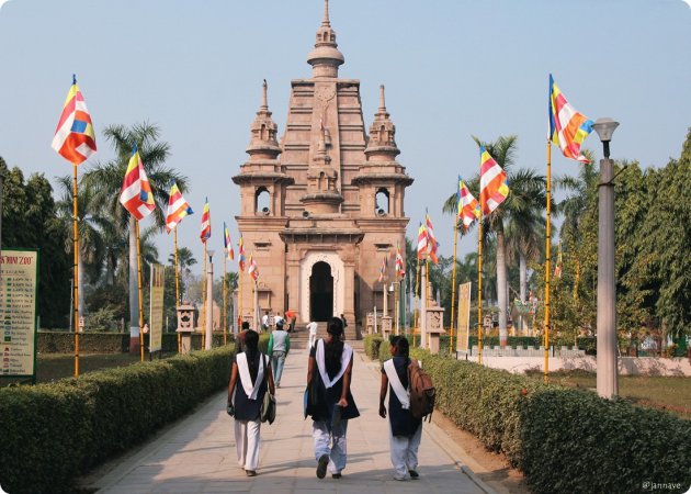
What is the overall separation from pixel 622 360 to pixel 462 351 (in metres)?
20.1

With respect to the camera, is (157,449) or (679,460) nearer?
(679,460)

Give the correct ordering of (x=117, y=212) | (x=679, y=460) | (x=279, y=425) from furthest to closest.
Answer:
(x=117, y=212) > (x=279, y=425) > (x=679, y=460)

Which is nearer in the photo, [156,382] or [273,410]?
[273,410]

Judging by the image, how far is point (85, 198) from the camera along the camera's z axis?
201ft

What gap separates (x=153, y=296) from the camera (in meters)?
23.0

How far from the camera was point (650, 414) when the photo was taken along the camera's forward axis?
34.0 feet

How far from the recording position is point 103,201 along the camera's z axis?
2100 inches

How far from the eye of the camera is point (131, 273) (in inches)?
2202

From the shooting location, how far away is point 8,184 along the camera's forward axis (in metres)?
50.5

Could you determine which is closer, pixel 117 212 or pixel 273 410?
pixel 273 410

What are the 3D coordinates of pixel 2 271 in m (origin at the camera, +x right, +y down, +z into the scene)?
(-4.64, 0.33, 14.87)

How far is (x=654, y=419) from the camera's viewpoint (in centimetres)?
1016

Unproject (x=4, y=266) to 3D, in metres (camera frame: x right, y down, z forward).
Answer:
(-4.63, 0.26, 14.93)

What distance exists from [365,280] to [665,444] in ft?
228

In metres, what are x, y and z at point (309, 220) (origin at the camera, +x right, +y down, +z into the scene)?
(-2.46, -1.86, 75.81)

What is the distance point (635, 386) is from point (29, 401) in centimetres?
2755

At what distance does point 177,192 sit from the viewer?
107 ft

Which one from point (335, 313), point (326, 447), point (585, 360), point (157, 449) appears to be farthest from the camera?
point (335, 313)

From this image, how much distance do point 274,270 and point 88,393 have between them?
63.9 meters

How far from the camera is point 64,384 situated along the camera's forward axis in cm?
1412

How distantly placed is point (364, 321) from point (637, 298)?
3255 cm

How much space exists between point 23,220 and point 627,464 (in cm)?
4363
